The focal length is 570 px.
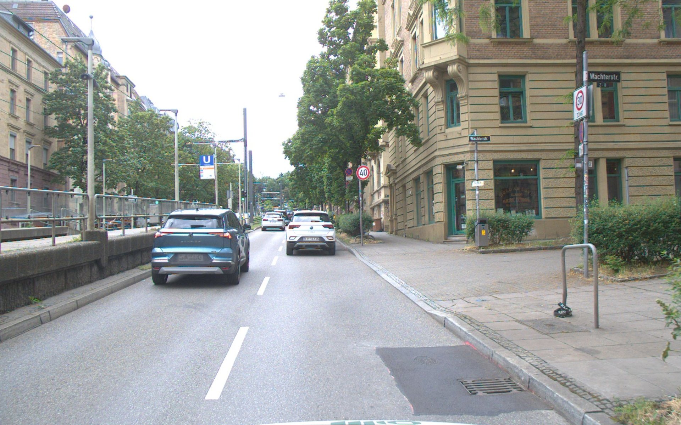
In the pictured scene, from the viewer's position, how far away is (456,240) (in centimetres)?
2300

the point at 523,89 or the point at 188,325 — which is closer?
the point at 188,325

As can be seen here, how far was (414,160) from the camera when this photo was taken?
94.0ft

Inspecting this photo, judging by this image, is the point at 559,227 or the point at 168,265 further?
the point at 559,227

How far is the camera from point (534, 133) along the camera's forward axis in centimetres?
2316

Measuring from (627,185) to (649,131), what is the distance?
2.37m

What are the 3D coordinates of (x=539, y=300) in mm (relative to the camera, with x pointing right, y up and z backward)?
(3002, -1346, -8881)

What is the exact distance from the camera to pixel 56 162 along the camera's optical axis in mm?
47918

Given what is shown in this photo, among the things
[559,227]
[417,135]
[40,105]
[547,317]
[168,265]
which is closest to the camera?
[547,317]

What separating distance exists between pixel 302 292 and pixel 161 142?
57.3m

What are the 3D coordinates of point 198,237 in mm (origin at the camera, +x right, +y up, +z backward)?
(-2790, -506, -10856)

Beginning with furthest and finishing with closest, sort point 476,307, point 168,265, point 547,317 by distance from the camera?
point 168,265 → point 476,307 → point 547,317

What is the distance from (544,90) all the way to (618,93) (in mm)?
3275

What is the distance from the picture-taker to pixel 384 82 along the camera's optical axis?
23.0 m

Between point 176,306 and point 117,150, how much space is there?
146ft

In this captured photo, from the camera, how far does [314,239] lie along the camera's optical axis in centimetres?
1961

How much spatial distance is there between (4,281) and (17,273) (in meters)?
0.32

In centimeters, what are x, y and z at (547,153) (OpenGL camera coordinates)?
(811, 213, -2307)

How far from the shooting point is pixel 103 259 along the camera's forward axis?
37.3ft

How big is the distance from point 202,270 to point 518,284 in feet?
19.5

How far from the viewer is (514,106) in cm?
2804

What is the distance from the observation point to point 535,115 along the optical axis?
76.1 ft

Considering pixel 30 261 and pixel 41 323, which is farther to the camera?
pixel 30 261
